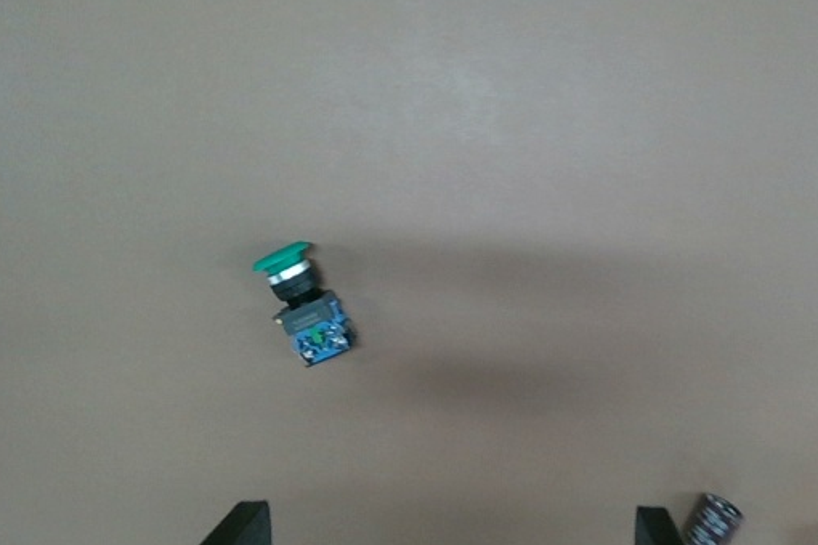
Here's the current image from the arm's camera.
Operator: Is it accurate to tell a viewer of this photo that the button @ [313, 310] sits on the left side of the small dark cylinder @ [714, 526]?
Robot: Yes.
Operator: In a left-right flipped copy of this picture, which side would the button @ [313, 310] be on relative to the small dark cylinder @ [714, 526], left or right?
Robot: Right.
